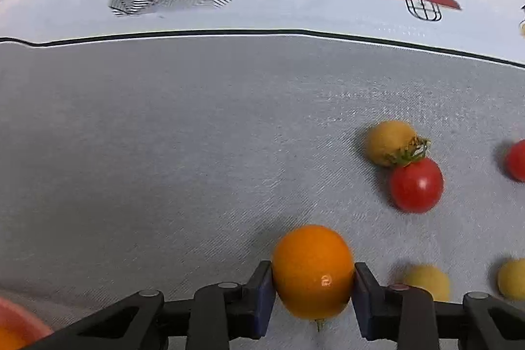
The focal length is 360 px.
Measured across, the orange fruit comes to 31 mm.
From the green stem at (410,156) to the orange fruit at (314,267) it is 92 mm.
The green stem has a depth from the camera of 189 mm.
